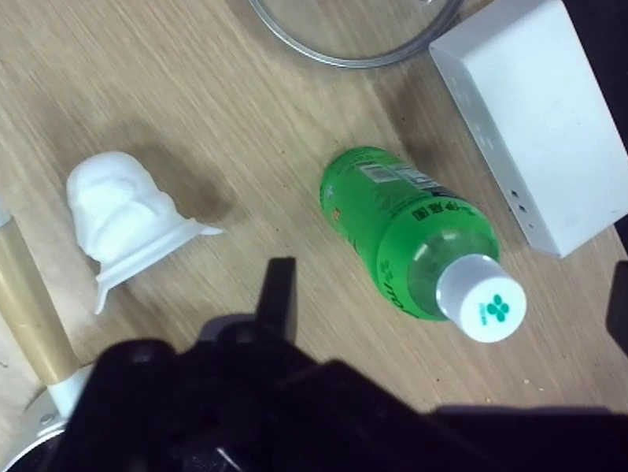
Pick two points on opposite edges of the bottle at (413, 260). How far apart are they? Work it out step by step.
Actual size ≈ 6.3 cm
Edge pixels: (388, 300), (456, 195)
Size in the image = sqrt((456 - 388)^2 + (300 - 195)^2) = 125 px
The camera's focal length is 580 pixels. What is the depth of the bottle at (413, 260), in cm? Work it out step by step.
Depth = focal length * actual size / size in the image = 580 * 6.3 / 125 = 29.2 cm
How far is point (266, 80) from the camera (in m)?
0.41
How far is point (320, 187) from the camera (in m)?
0.43
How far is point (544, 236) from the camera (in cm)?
43.2
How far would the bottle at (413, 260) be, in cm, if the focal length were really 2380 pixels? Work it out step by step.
Depth = focal length * actual size / size in the image = 2380 * 6.3 / 125 = 120.0 cm
